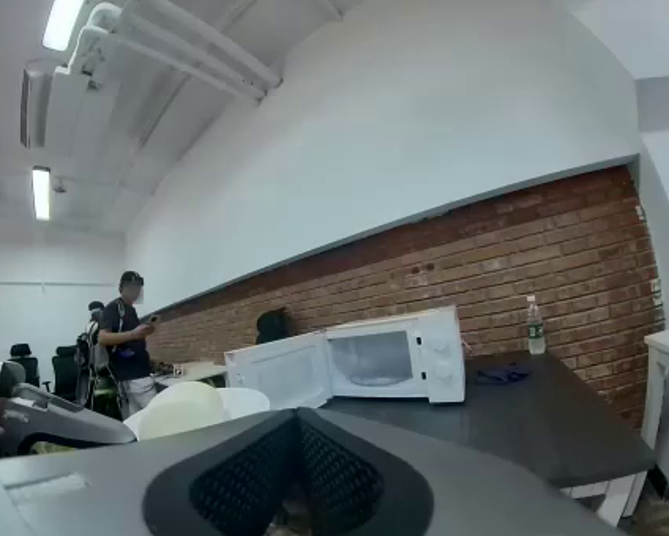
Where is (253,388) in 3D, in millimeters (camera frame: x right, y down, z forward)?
(-202, 306, 532)

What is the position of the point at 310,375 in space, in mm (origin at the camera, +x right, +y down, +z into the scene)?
(-73, 346, 711)

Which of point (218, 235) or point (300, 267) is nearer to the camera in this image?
point (300, 267)

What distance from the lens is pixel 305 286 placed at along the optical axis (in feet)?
4.826

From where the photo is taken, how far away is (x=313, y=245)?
1305mm

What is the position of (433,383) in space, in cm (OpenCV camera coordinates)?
(28.1, 31.3, 59.9)

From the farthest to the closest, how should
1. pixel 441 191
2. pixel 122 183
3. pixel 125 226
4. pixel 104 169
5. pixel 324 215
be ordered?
pixel 125 226 → pixel 122 183 → pixel 104 169 → pixel 324 215 → pixel 441 191

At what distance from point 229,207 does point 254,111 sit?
81.0 centimetres

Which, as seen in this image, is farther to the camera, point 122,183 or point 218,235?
point 122,183

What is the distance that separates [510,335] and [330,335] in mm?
794

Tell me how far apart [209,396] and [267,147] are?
5.652ft

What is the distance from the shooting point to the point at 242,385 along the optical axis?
509mm

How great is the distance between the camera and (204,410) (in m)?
0.165

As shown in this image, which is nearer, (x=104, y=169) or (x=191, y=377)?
(x=191, y=377)

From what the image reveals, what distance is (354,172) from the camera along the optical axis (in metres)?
1.207

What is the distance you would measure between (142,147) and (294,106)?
6.359 ft

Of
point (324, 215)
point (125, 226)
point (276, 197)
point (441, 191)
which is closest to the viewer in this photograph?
point (441, 191)

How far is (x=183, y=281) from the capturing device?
204.4 cm

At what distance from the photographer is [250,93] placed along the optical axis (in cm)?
158.9

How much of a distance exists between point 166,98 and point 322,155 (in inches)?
70.24

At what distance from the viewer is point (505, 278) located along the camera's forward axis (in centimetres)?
94.9

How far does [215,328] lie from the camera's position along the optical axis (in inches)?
76.03

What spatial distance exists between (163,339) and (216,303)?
1.495m
